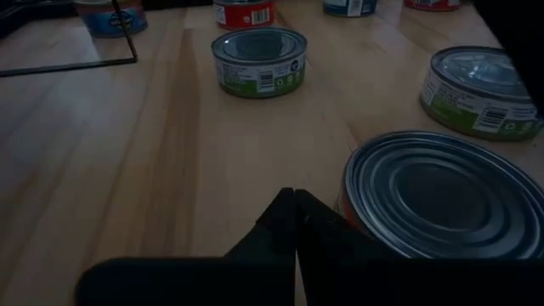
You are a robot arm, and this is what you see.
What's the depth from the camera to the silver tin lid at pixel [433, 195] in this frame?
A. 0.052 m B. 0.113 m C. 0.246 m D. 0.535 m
B

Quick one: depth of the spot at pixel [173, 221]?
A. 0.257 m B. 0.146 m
B

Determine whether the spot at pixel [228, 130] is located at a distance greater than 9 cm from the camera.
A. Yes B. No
A

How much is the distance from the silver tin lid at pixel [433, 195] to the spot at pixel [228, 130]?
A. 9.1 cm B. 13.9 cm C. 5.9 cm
B

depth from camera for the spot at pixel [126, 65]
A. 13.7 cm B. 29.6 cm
B

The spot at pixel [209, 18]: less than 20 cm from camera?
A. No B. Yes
A

